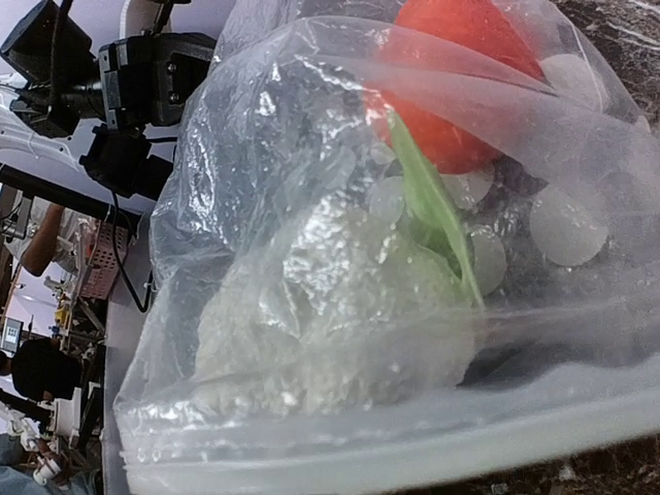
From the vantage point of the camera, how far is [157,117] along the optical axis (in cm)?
22.0

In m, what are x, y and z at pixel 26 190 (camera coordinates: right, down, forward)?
(-0.643, -0.127, 0.580)

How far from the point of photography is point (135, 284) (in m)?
0.576

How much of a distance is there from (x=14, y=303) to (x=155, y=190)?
160.19 inches

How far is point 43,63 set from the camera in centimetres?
18.8

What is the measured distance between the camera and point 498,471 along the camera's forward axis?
0.311 feet

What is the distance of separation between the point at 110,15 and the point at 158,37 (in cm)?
45.1

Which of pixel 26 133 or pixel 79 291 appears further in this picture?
pixel 79 291

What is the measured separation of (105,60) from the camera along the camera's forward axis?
0.590 feet

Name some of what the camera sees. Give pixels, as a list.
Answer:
- bag (259, 135)

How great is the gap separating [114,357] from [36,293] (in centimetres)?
392.3

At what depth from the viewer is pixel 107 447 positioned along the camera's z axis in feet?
1.680

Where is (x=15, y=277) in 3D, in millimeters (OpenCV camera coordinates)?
(-3509, 341, 3013)

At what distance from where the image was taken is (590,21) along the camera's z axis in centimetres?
10.7

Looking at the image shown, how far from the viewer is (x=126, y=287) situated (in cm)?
65.4

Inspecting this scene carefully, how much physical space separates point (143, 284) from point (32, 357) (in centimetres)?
270.9

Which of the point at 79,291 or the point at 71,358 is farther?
the point at 71,358

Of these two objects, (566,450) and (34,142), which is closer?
(566,450)
